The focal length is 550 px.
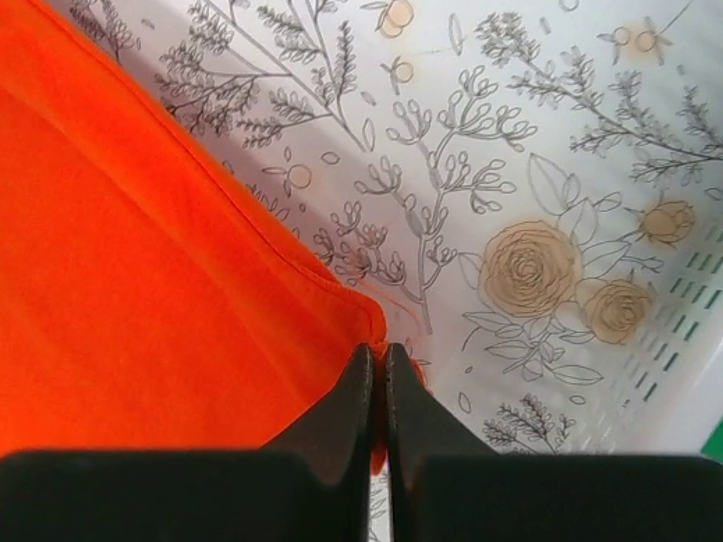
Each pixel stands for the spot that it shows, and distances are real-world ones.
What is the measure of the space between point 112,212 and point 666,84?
0.707ft

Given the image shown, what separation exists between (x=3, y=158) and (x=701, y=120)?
10.54 inches

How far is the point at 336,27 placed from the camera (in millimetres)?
201

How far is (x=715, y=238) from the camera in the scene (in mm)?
206

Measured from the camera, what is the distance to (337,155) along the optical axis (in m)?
0.21

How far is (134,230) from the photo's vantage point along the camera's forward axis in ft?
0.71

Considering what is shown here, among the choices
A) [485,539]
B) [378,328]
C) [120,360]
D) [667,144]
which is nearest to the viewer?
[485,539]

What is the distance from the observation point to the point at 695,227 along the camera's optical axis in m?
0.21

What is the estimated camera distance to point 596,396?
0.728 feet

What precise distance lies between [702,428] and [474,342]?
106mm

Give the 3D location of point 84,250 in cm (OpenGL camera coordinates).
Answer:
(-10.9, 0.8, -22.0)

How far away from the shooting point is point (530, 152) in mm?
205

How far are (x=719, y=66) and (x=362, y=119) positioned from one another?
5.21 inches

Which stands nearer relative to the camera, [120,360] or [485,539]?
[485,539]

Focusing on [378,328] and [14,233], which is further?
[14,233]

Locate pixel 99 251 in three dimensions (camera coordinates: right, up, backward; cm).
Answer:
(-10.3, 0.8, -21.9)

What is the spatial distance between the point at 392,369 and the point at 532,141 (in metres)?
0.12

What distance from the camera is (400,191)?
21.1cm

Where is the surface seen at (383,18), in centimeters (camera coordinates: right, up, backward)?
(0.8, 9.1, -20.0)

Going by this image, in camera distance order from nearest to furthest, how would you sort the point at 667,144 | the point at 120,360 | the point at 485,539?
the point at 485,539, the point at 667,144, the point at 120,360

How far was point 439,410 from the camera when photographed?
0.315ft

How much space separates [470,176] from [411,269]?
4.3 centimetres

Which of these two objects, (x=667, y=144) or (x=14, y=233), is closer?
(x=667, y=144)
